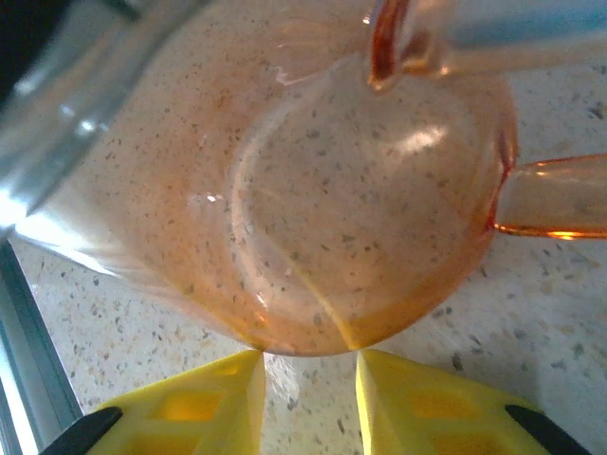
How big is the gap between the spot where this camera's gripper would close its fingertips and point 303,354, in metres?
0.01

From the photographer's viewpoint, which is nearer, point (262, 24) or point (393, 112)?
point (393, 112)

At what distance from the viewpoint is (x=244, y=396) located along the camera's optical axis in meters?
0.07

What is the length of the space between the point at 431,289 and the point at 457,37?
7.7 centimetres

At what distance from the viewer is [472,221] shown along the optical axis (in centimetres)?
9.5

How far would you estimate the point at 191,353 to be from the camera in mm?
124

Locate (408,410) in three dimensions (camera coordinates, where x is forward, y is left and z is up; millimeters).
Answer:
(63, -18, -31)

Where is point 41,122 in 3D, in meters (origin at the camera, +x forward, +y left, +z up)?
(0.225, 0.162, 0.067)

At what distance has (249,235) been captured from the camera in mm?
126

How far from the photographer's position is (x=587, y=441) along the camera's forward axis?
0.07 metres

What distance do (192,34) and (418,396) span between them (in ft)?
0.60

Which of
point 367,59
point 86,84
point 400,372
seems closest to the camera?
point 400,372

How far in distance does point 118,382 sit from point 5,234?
0.452ft

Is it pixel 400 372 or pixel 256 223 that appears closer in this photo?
pixel 400 372

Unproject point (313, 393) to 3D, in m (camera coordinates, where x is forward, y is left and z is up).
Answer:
(0.101, -0.002, -0.044)

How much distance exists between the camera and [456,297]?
91 millimetres

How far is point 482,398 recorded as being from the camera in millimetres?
65

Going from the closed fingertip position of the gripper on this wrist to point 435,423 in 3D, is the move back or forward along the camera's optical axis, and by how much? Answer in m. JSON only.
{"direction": "back", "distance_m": 0.034}

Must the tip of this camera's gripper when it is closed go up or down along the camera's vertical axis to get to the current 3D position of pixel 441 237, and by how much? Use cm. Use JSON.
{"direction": "up", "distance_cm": 3.3}

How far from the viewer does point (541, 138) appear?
93mm

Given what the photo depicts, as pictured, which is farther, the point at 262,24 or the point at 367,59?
the point at 262,24

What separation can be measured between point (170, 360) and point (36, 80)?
234mm

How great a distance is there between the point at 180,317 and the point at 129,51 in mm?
157

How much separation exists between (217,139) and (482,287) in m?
0.11

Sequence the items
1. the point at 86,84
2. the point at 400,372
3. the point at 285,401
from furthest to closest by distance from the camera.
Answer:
the point at 86,84 > the point at 285,401 > the point at 400,372

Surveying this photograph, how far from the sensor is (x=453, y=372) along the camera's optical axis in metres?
0.09

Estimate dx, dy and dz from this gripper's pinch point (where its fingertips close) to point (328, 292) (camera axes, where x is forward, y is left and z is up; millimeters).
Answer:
(14, -5, 17)
